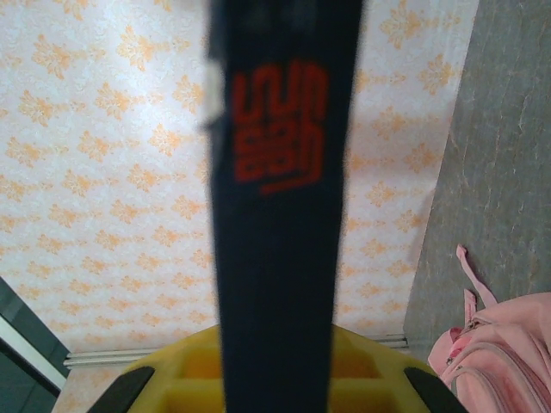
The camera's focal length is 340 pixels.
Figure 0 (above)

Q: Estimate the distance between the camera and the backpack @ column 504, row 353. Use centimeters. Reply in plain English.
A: In this image, the depth of the backpack @ column 504, row 353 is roughly 31.6 cm.
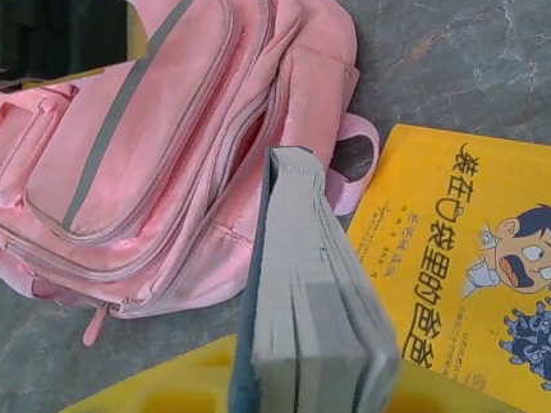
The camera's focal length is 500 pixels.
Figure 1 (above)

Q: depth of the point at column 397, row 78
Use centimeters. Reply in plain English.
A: The point at column 397, row 78 is at a depth of 35.1 cm.
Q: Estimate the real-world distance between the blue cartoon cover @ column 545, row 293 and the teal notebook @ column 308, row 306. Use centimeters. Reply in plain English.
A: The Euclidean distance from the blue cartoon cover @ column 545, row 293 to the teal notebook @ column 308, row 306 measures 21.5 cm.
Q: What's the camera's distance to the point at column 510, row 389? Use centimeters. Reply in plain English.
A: The photo places the point at column 510, row 389 at a depth of 22.6 cm.
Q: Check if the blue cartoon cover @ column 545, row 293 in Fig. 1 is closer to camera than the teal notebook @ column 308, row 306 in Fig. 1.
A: No.
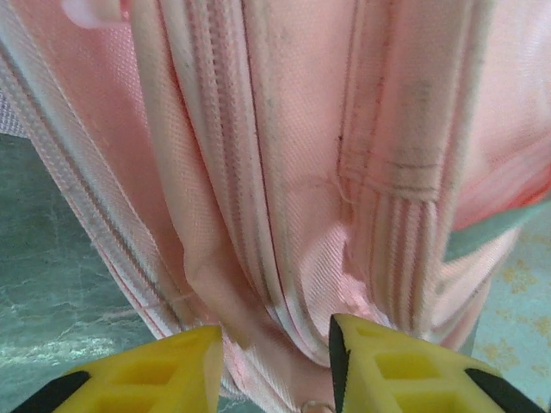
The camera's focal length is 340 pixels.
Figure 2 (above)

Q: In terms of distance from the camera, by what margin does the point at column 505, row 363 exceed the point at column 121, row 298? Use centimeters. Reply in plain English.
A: Relative to the camera, the point at column 505, row 363 is deeper than the point at column 121, row 298 by 43.9 cm.
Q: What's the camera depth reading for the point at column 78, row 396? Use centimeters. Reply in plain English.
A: Looking through the camera, the point at column 78, row 396 is about 5.6 cm away.
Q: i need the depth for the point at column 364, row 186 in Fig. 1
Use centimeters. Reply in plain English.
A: The point at column 364, row 186 in Fig. 1 is at a depth of 31.8 cm.
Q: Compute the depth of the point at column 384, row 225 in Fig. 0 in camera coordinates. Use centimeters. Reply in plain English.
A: The point at column 384, row 225 in Fig. 0 sits 67.5 cm from the camera.
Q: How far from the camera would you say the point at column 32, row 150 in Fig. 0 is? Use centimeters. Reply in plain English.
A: The point at column 32, row 150 in Fig. 0 is at a depth of 56.8 cm.
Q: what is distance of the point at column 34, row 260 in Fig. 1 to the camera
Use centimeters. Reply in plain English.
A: The estimated depth of the point at column 34, row 260 in Fig. 1 from the camera is 41.6 cm.
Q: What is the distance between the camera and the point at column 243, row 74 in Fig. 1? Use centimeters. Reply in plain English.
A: The range from the camera to the point at column 243, row 74 in Fig. 1 is 33.7 cm.
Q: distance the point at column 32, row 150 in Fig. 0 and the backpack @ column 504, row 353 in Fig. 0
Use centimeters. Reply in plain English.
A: The backpack @ column 504, row 353 in Fig. 0 lies at a distance from the point at column 32, row 150 in Fig. 0 of about 72.0 cm.
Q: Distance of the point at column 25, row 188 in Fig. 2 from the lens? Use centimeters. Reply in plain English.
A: The range from the camera to the point at column 25, row 188 in Fig. 2 is 11.4 cm.
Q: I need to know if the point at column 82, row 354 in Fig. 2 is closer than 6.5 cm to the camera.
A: No.
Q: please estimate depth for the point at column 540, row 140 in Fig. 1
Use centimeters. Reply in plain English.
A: The z-distance from the camera to the point at column 540, row 140 in Fig. 1 is 27.1 cm.
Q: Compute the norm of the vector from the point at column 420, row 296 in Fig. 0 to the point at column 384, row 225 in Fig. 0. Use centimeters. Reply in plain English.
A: The 3D distance between the point at column 420, row 296 in Fig. 0 and the point at column 384, row 225 in Fig. 0 comes to 19.5 cm.
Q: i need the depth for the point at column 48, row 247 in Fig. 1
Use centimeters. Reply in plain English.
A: Along the camera's viewing axis, the point at column 48, row 247 in Fig. 1 is 40.2 cm out.
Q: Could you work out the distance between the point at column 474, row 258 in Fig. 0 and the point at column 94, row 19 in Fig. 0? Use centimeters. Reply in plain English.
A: The direct distance between the point at column 474, row 258 in Fig. 0 and the point at column 94, row 19 in Fig. 0 works out to 62.9 cm.
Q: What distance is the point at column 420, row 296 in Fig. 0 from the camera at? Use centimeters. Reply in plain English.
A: The range from the camera to the point at column 420, row 296 in Fig. 0 is 72.8 cm.
